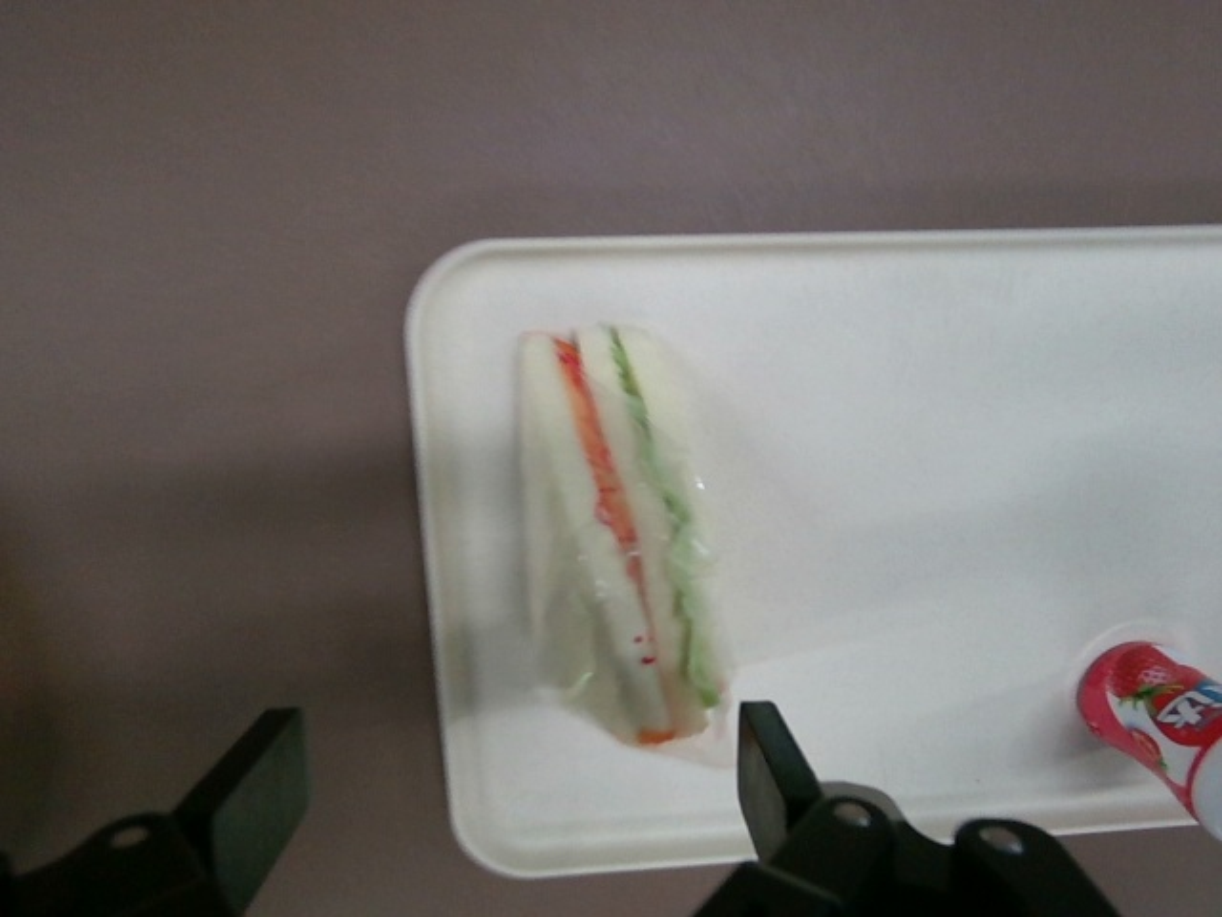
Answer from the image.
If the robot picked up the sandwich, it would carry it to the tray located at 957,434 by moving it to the right in the frame.
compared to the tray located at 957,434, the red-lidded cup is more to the right in this shot.
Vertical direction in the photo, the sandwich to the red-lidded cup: down.
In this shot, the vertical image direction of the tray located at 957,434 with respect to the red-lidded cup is up.
